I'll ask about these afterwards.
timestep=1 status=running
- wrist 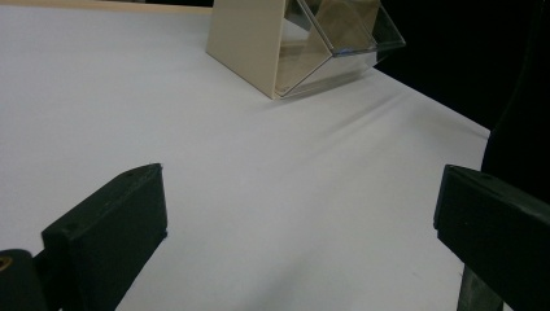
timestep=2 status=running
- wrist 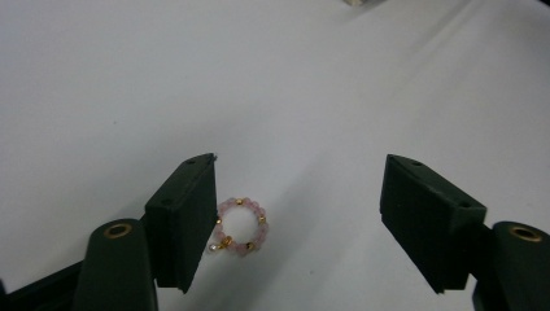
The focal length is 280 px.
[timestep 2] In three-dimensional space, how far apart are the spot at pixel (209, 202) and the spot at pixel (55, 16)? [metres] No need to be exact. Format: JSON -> {"estimate_m": 0.19}
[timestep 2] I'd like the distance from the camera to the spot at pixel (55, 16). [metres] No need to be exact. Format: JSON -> {"estimate_m": 0.19}
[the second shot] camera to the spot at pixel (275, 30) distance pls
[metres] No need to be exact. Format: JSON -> {"estimate_m": 0.24}
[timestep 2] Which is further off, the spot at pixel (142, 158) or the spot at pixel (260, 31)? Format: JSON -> {"estimate": "spot at pixel (260, 31)"}
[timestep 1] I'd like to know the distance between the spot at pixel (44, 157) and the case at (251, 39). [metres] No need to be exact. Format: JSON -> {"estimate_m": 0.24}
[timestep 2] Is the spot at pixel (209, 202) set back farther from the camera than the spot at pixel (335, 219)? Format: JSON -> {"estimate": false}
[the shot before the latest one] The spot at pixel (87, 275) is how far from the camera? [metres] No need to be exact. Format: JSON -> {"estimate_m": 0.06}
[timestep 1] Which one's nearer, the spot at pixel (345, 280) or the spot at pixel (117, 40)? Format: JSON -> {"estimate": "spot at pixel (345, 280)"}
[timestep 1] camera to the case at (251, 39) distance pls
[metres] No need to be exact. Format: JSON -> {"estimate_m": 0.33}
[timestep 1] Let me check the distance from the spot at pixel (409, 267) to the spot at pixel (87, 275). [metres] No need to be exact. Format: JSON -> {"estimate_m": 0.22}
